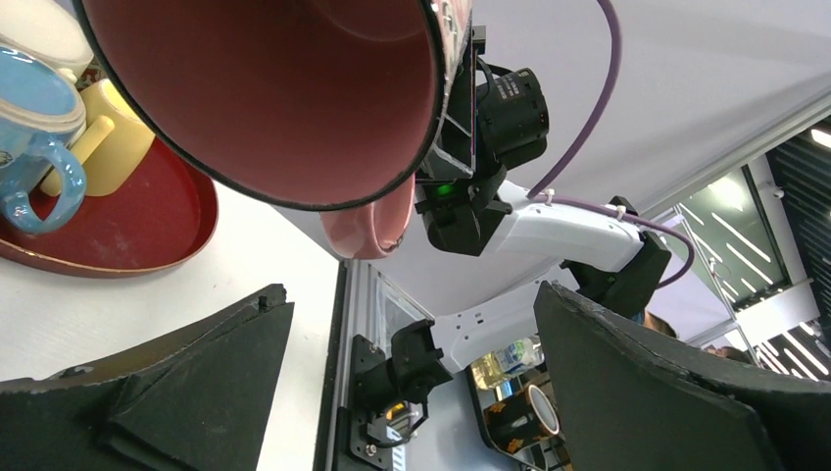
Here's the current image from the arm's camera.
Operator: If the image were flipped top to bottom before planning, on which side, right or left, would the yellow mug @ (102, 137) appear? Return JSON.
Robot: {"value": "left"}
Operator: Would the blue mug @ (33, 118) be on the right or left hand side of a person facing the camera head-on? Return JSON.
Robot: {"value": "right"}
